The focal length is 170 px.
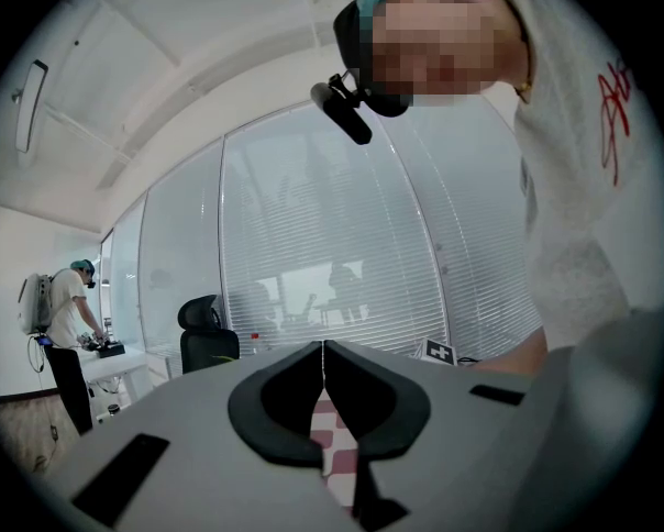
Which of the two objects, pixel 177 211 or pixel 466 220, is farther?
pixel 177 211

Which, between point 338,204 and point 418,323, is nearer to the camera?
point 418,323

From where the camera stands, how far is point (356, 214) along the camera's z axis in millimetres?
770

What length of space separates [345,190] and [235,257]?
2.259 ft

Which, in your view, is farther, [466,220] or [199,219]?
[199,219]

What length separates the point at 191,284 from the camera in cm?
84.2

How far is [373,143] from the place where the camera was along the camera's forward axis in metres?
0.80

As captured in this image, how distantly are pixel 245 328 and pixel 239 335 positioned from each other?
6.5 cm

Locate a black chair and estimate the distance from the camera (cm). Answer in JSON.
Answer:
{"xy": [206, 329], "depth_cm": 61.9}

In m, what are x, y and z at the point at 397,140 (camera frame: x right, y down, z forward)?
(0.381, -0.716, 0.780)

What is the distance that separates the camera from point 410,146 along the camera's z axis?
2.516ft

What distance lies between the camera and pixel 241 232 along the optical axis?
838 millimetres

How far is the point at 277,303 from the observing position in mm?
776

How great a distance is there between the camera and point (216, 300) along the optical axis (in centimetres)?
79.6

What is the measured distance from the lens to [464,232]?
690 mm

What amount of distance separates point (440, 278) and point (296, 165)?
0.95m

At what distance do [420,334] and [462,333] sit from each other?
216mm

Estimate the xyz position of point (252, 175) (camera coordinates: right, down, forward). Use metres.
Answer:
(-0.482, -0.558, 0.871)
